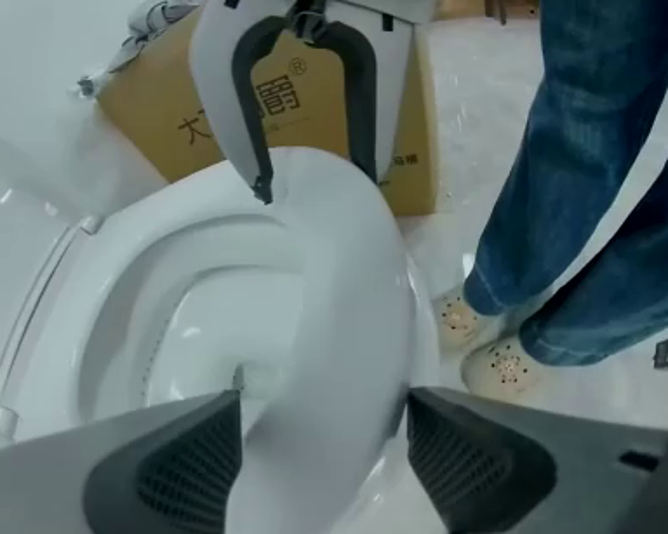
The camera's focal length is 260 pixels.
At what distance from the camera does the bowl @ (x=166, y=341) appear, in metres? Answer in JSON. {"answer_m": 0.369}
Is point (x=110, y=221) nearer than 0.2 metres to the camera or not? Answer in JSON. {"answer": false}
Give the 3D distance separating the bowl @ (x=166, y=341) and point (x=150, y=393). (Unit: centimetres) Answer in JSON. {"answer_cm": 8.7}
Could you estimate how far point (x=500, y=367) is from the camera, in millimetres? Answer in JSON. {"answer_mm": 396}
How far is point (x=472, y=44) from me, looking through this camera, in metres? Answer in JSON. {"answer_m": 1.165}
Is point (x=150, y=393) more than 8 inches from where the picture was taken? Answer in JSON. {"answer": true}
